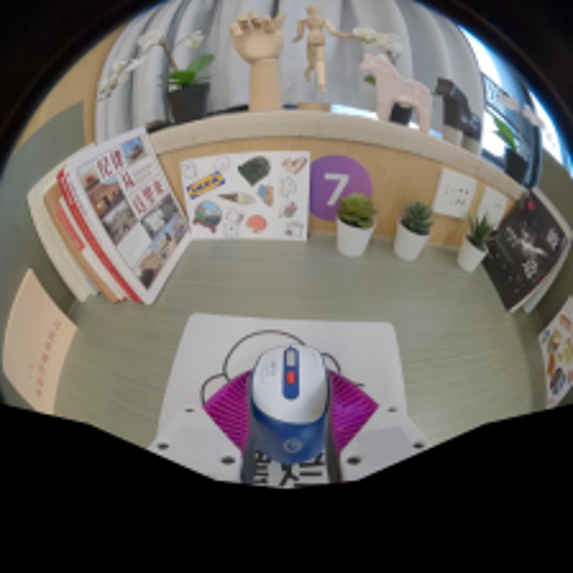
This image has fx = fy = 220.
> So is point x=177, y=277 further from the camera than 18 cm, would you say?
Yes.
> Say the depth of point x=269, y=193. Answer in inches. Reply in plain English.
Point x=269, y=193 has a depth from the camera of 12.9 in.
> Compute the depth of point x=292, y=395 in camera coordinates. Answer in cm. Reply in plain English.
The range from the camera to point x=292, y=395 is 11.7 cm.
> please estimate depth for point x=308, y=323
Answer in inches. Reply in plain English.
From the viewpoint of this photo, point x=308, y=323 is 10.4 in away.
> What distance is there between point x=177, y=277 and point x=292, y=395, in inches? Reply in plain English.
As the crow flies, point x=177, y=277 to point x=292, y=395 is 11.0 in.
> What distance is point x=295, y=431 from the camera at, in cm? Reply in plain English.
Looking through the camera, point x=295, y=431 is about 10.6 cm away.
